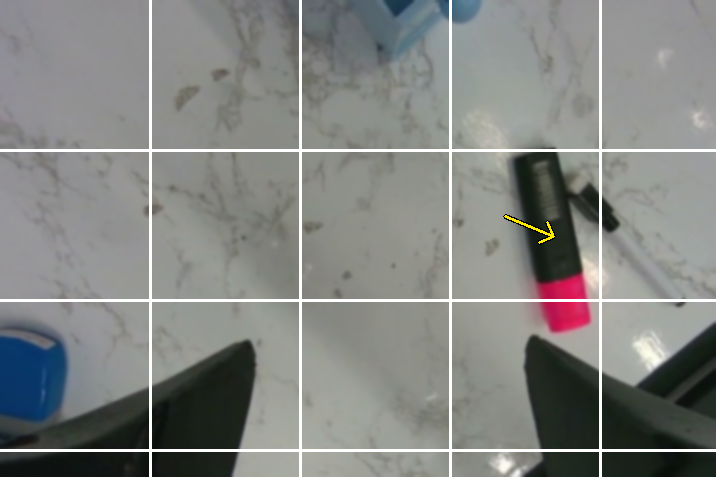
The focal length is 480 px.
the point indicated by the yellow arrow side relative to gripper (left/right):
Right
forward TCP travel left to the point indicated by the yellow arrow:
112 mm
